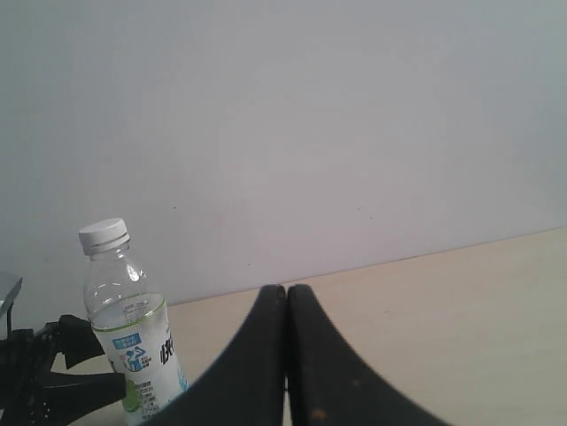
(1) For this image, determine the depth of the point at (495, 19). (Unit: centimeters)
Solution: Approximately 59.0 centimeters
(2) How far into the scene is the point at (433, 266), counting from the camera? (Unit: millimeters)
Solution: Approximately 664 millimeters
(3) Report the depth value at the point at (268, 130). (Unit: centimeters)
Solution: Approximately 63.4 centimeters
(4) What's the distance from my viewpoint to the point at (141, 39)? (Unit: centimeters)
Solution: Approximately 59.7 centimeters
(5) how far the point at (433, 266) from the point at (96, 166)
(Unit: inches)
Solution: Approximately 20.7 inches
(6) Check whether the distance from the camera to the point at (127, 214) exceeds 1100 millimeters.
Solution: No
